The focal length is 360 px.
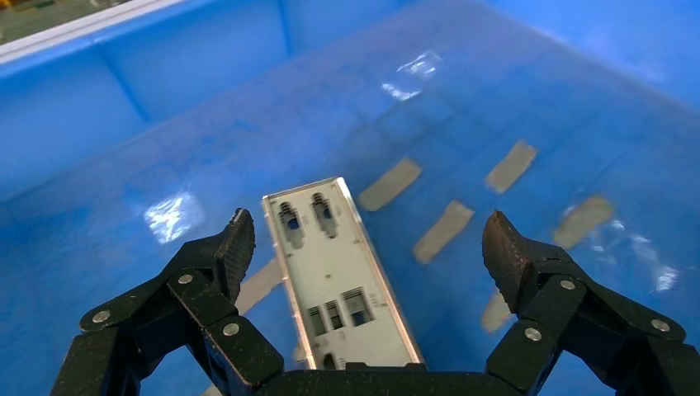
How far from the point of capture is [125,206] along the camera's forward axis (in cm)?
27.7

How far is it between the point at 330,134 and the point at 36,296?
0.246 metres

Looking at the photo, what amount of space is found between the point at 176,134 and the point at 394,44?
24.5cm

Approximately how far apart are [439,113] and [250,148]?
0.587 ft

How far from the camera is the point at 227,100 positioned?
339 millimetres

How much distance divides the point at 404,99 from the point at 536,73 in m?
0.142

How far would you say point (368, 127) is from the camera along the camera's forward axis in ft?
1.085

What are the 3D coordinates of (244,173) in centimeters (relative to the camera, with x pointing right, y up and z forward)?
(-8.7, 2.4, 29.5)

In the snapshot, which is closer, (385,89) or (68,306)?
(68,306)

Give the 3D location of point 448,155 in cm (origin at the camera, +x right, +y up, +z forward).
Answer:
(8.5, 4.1, 31.3)

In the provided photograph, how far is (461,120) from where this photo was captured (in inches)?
13.28

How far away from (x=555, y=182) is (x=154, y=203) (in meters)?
0.318

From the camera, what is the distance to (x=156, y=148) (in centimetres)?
30.6

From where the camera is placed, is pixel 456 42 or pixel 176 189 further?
pixel 456 42

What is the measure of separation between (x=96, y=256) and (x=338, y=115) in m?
0.224

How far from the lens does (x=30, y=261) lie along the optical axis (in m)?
0.256

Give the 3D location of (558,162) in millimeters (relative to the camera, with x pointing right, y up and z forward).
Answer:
(174, 33, 299)

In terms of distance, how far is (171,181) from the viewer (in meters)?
0.289

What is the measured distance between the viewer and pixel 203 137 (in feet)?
1.029

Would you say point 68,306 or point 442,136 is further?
point 442,136

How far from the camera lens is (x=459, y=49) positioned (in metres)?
0.395
